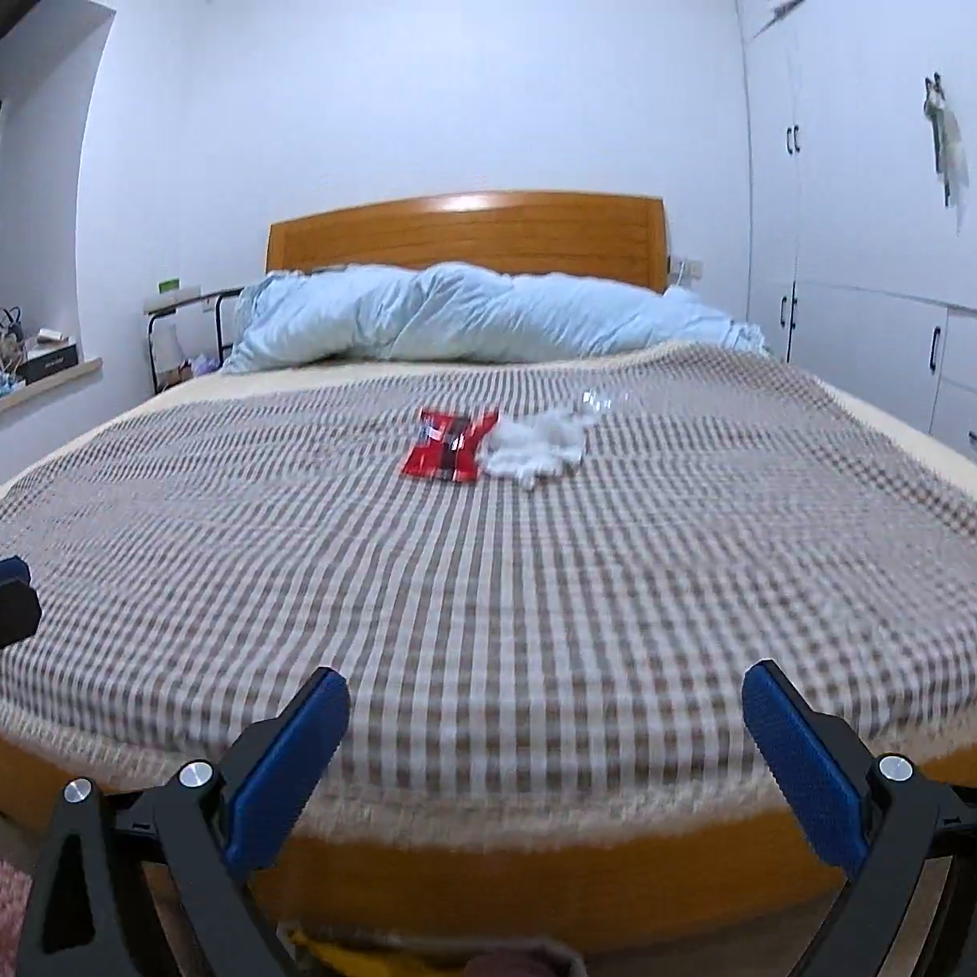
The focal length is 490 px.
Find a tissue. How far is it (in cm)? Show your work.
Location: (537, 443)
Opposite edges: (477, 459), (586, 441)
Apparent size = √((586 − 477)² + (459 − 441)²) = 110 px
Actual size ≈ 11.1 cm
Distance from the camera = focal length × actual size ÷ apparent size = 490 × 11.1 ÷ 110 = 49.4 cm
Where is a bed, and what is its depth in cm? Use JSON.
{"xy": [630, 877], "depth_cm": 22.6}
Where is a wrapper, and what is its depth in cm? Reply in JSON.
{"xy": [444, 446], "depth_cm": 44.9}
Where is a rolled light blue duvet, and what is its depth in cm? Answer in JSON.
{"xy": [470, 318], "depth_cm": 96.8}
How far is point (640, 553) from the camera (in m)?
0.319
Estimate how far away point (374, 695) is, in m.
0.200
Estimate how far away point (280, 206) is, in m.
1.664
